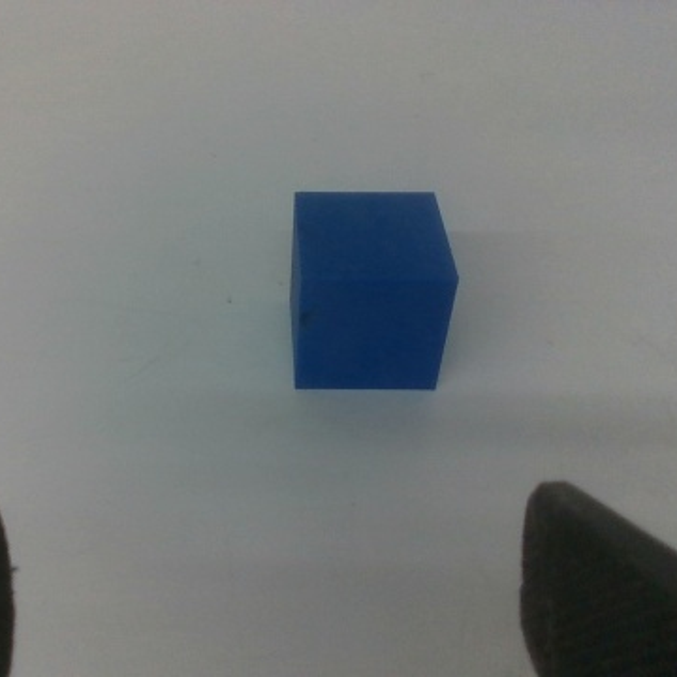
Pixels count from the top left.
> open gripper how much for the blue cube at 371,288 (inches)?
1.9 in wide.
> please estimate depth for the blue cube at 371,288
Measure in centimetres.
Around 25.7 cm.
